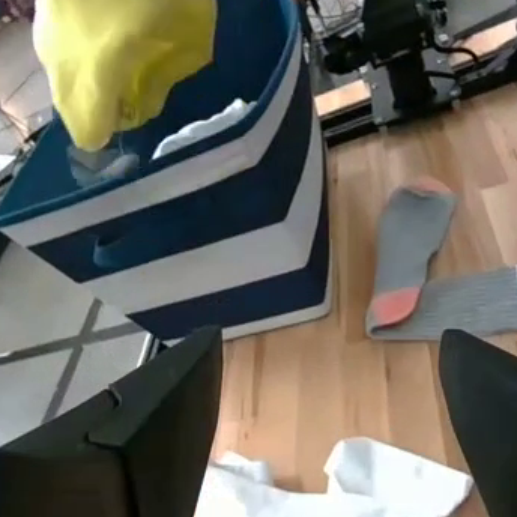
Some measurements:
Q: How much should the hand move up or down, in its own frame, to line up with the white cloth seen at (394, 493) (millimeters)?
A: Down: 247 millimeters.
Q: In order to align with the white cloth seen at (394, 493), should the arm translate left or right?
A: Right.
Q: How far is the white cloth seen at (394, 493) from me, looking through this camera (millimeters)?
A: 394 millimeters.
